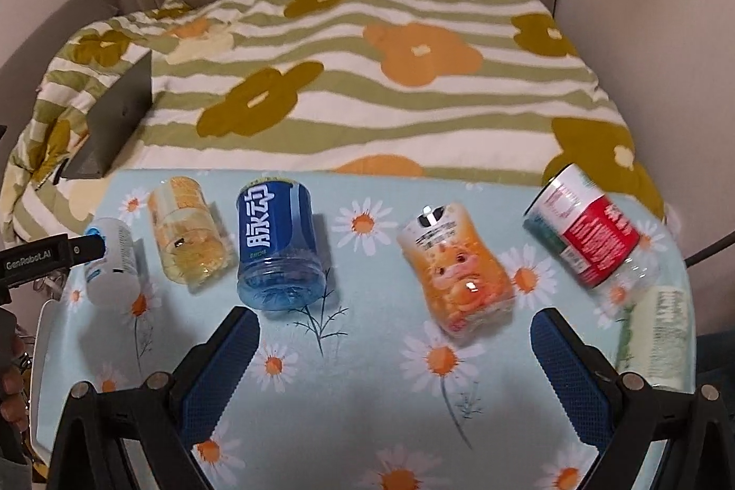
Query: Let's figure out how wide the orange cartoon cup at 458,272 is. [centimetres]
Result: 5.1
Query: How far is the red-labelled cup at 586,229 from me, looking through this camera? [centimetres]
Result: 22.0
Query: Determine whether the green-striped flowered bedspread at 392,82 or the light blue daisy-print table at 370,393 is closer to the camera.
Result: light blue daisy-print table
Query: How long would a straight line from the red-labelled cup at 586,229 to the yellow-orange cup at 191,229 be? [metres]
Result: 0.311
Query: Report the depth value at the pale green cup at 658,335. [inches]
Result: 6.7
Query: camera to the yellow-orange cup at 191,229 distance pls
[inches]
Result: 8.7
